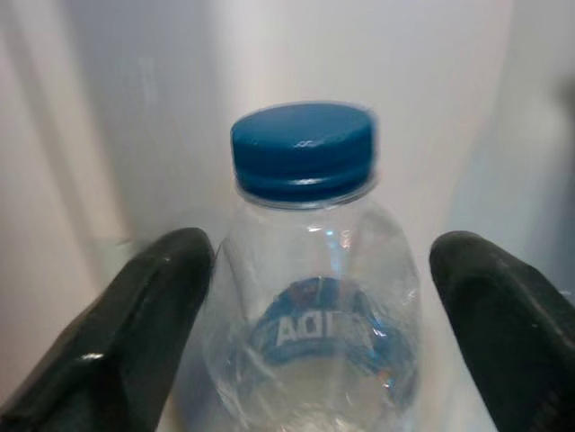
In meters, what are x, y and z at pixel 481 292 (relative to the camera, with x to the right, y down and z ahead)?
(0.040, 0.016, 0.076)

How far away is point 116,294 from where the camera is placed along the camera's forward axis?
66 mm

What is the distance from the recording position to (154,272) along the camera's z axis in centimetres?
7.1

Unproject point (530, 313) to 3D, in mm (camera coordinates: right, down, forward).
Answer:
(41, 17, 63)

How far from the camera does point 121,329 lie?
2.35 inches

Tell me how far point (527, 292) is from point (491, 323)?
0.01 metres

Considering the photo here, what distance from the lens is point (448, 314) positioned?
89 millimetres

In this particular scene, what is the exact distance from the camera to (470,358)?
0.270 ft

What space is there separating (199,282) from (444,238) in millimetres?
66

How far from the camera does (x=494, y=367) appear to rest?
7.4 cm

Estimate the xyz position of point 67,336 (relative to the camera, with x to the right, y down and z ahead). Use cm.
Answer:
(-3.7, 2.0, 6.0)

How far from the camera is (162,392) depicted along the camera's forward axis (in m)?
0.07

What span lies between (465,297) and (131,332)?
6.8cm

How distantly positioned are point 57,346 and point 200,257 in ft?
0.12

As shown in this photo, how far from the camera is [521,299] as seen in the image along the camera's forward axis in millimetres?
65

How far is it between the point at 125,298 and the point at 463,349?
0.07 m

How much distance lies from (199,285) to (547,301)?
69 millimetres

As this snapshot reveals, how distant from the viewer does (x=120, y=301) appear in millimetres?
64
